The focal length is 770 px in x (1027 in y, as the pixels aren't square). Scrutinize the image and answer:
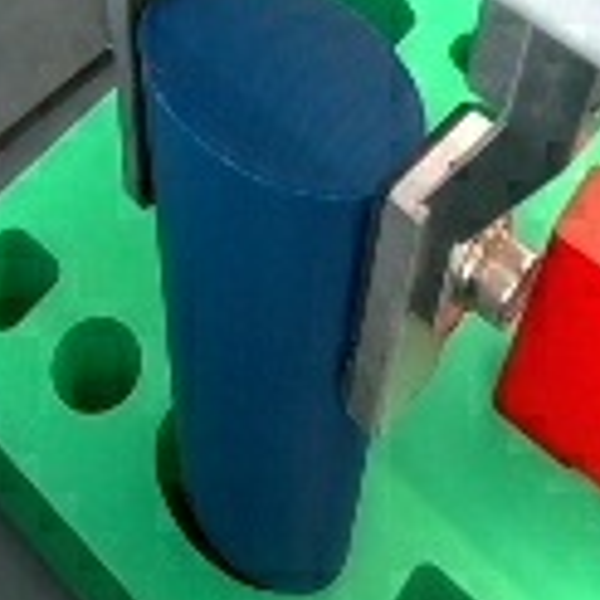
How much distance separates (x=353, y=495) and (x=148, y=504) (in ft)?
0.18

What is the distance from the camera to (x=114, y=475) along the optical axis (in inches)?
7.89

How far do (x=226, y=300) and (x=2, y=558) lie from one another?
0.475 feet

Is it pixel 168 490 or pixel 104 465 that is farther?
pixel 168 490

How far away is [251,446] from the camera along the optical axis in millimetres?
157

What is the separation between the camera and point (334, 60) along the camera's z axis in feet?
0.45

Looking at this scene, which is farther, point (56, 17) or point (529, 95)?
point (56, 17)

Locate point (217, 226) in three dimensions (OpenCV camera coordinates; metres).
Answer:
(-0.014, -0.009, 0.129)

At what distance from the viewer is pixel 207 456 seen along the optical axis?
0.17 metres

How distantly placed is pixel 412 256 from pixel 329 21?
0.04 meters

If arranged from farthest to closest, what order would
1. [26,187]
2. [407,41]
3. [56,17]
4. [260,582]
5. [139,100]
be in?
[56,17], [407,41], [26,187], [260,582], [139,100]

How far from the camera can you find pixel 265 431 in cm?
15.3

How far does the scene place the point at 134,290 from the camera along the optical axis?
0.23 m

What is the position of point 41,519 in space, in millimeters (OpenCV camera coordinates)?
(-74, 47, 210)

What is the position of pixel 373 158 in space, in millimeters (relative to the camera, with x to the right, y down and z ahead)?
(11, -16, 124)

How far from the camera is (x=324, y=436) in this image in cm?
15.6

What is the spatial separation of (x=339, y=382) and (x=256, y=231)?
34 millimetres

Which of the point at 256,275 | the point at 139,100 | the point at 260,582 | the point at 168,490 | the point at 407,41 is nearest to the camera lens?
the point at 256,275

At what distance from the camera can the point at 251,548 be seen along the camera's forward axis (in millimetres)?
181

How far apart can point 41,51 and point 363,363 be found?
257 millimetres

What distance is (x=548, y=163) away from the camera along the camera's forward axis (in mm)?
107

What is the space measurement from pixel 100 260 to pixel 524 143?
0.16 m

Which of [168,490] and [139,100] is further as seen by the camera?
[168,490]
